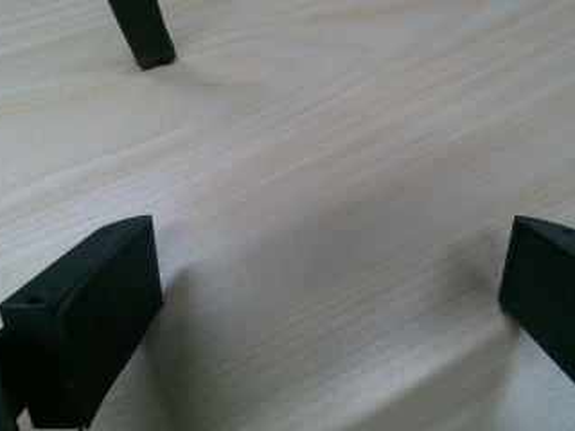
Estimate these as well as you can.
Please tell me the depth of the surface at (209, 85) as seen from the camera. Give it in meters. Just the number. Answer: 0.142
Please tell me the depth of the surface at (124, 92) as seen from the camera. Give it in meters. Just the number. Answer: 0.138
Please tell me the depth of the surface at (283, 40) as seen from the camera. Give it in meters. Just the number. Answer: 0.154
Please tell me the depth of the surface at (365, 288) as seen from the camera. Give it in meters. Just the number. Answer: 0.106
Please tell me the depth of the surface at (396, 295) as seen from the camera. Give it in meters. Just the number. Answer: 0.105
Please tell me the depth of the surface at (347, 378) as seen from the camera. Give it in meters. Just the number. Answer: 0.095
